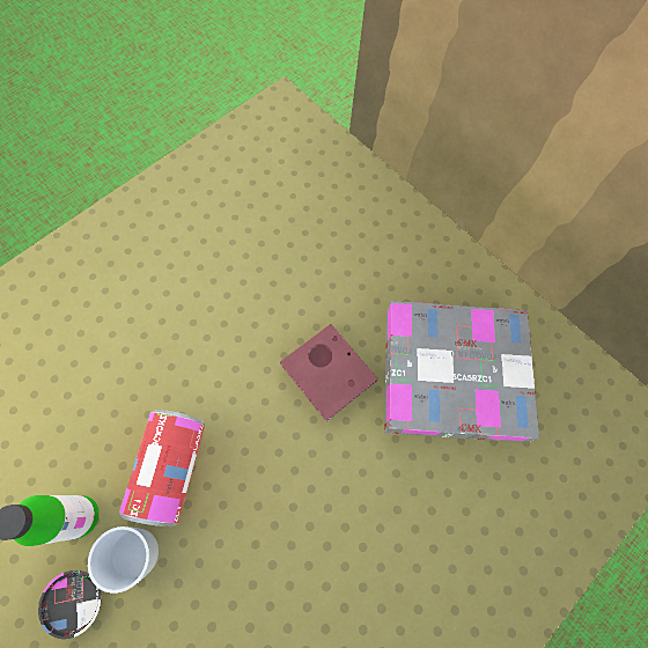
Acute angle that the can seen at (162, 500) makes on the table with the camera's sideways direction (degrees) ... 79
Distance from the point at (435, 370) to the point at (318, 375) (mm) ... 150
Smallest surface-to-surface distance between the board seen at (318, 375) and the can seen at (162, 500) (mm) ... 122
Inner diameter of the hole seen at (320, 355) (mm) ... 32
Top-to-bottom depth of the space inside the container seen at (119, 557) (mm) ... 48
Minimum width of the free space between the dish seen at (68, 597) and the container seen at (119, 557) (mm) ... 16
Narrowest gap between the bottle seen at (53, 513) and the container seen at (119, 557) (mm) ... 26
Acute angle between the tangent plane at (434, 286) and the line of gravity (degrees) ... 90
